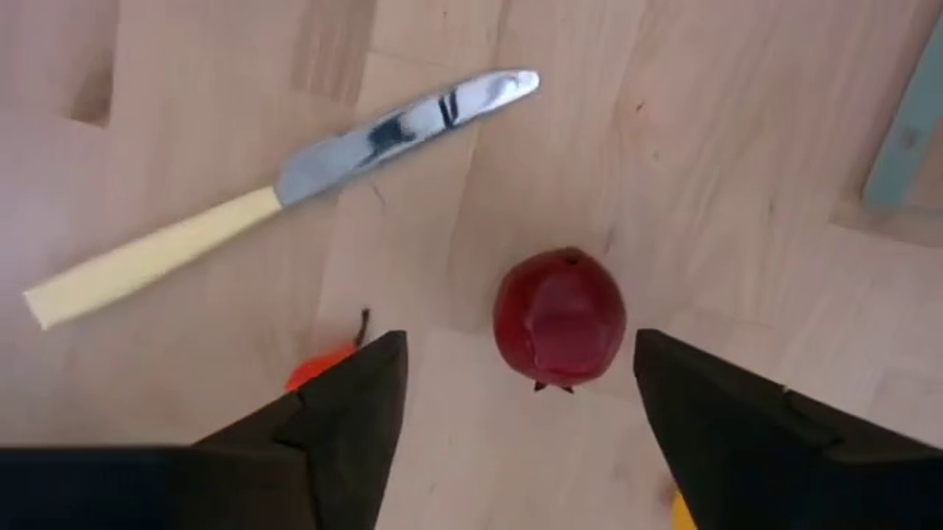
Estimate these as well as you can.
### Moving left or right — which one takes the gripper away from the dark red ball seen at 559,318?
left

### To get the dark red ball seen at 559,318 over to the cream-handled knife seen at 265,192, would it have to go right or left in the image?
left

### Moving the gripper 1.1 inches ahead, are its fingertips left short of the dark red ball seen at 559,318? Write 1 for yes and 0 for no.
1

